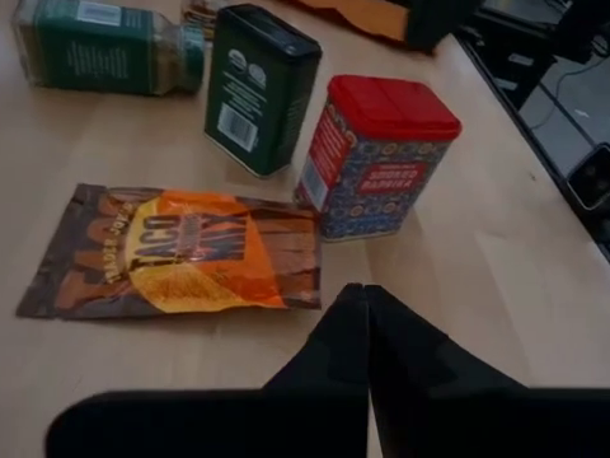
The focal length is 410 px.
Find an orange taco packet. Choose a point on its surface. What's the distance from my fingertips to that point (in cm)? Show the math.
Where the fingertips would meet: pixel (367, 305), depth ≈ 11.0 cm
Orange taco packet: pixel (158, 252), depth ≈ 19.2 cm
Forward = object depth - fingertip depth = 19.2 - 11.0 = 8.2 cm
Right of the fingertips ≈ -9.0 cm
Down from the fingertips ≈ -1.0 cm
Distance = sqrt(forward^2 + right^2 + down^2) = sqrt(8.2^2 + (-9.0)^2 + (-1.0)^2) = 12.2 cm
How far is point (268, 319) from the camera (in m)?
0.194
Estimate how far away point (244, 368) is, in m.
0.175
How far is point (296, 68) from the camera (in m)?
0.212
